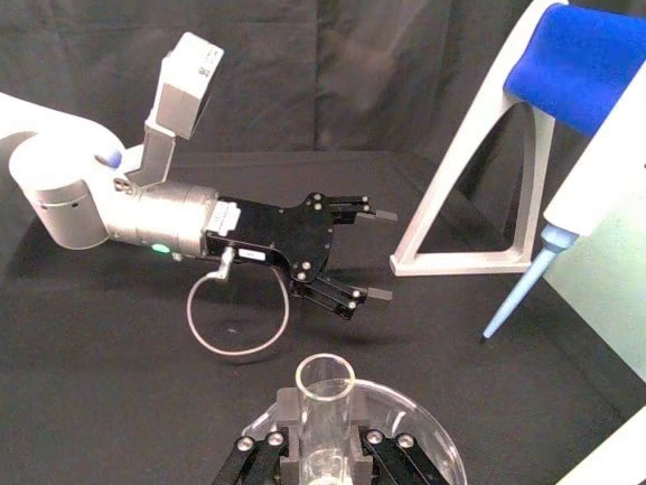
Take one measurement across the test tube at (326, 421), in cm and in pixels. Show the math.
Physical span: about 1.6 cm
Endpoints: (299, 422), (350, 421)
Span in pixels = sqrt((350 - 299)^2 + (422 - 421)^2) = 51 px
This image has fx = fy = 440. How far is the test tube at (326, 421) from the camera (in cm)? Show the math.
Depth = focal length * physical span / span in pixels = 440 * 1.6 / 51 = 13.8 cm
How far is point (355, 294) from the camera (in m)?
0.328
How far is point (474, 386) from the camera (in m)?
0.384
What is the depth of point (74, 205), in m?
0.334
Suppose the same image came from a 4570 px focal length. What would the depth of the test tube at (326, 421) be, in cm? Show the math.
Depth = focal length * physical span / span in pixels = 4570 * 1.6 / 51 = 143.4 cm
